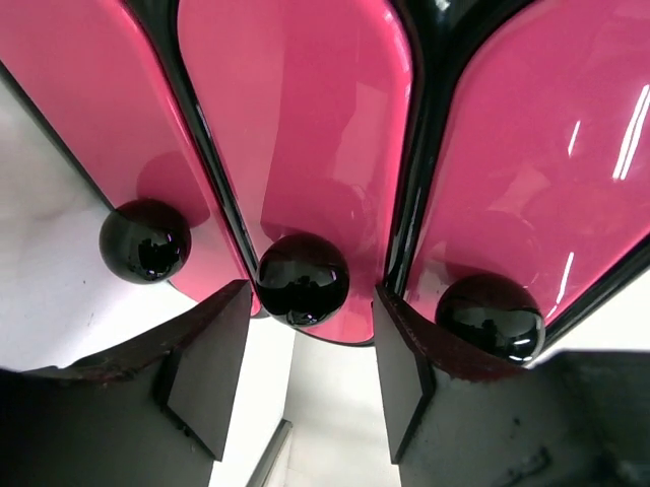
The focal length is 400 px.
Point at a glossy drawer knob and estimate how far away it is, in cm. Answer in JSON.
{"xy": [485, 309], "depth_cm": 11.1}
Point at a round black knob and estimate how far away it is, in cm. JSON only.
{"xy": [145, 238], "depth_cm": 12.8}
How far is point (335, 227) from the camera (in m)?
0.12
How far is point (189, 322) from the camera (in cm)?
10.0
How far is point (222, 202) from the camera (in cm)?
12.6
